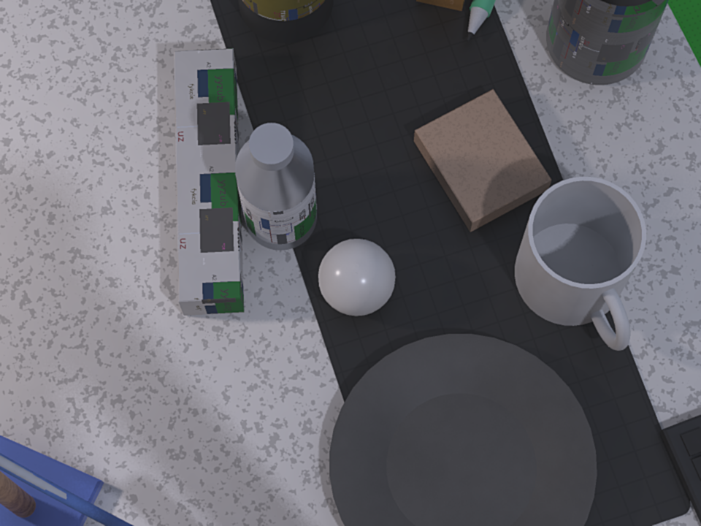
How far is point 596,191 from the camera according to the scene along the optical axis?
3.682 feet

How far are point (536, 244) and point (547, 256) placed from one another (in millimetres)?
13

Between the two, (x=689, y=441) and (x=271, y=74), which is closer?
(x=689, y=441)

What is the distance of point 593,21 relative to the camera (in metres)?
1.134

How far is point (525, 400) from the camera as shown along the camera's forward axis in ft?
3.766

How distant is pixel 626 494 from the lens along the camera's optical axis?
3.728 ft

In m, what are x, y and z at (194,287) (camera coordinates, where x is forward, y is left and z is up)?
(1.145, 0.114, -0.018)

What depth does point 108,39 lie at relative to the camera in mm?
1248

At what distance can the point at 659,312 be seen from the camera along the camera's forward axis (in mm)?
1179

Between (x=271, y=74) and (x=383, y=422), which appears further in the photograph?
(x=271, y=74)

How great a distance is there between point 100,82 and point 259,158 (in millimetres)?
237

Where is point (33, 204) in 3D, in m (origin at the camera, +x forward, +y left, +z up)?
(1.206, 0.244, 0.045)

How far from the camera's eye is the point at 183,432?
1.152 m

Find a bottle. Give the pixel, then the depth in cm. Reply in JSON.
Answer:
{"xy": [277, 188], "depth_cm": 108.4}

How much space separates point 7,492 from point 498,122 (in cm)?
45.7

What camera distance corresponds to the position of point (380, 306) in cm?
115.1

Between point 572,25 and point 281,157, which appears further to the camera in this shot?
point 572,25

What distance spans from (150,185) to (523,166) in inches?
11.28
